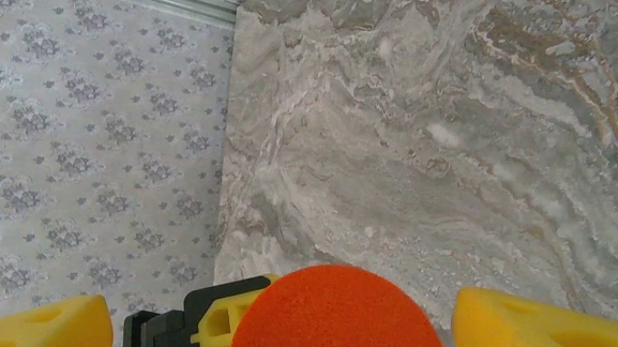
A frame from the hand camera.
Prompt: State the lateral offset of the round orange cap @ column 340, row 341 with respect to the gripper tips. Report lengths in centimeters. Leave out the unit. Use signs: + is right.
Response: 1.3

